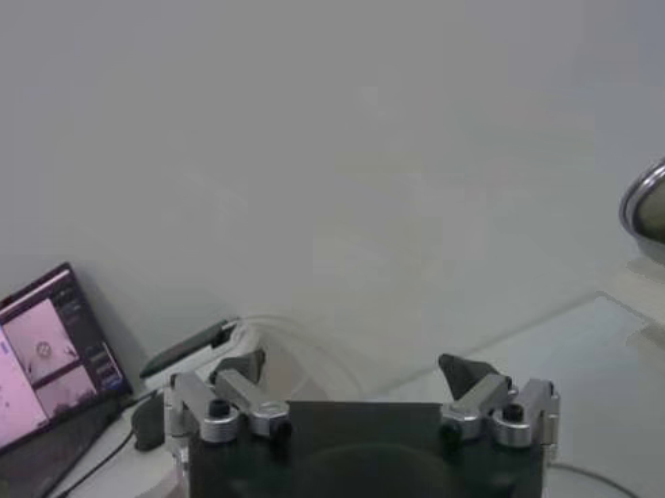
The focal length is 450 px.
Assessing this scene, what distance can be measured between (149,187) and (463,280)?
512 mm

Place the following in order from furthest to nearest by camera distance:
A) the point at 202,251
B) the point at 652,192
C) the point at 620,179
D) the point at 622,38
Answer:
the point at 202,251, the point at 620,179, the point at 622,38, the point at 652,192

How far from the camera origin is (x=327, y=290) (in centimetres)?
71.2

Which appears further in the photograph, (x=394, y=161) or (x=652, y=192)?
(x=394, y=161)

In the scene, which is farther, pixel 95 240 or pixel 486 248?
pixel 95 240

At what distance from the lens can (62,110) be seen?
69.3cm

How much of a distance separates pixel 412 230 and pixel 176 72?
41.9 cm

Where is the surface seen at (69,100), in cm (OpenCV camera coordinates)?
(-40.6, -22.9, 68.8)

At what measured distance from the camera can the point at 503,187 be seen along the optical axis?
636mm

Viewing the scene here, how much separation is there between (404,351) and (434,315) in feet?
0.25

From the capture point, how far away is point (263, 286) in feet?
2.38

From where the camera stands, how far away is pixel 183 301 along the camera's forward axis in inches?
29.61

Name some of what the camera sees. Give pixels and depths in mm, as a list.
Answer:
- laptop [23,359]: 784 mm

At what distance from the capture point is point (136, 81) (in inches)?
26.23

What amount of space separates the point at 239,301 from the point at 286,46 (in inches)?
15.62

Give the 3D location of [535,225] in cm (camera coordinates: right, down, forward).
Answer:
(29.7, -3.4, 64.5)

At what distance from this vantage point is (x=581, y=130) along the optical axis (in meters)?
0.60

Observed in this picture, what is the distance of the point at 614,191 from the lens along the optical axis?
62.0 centimetres
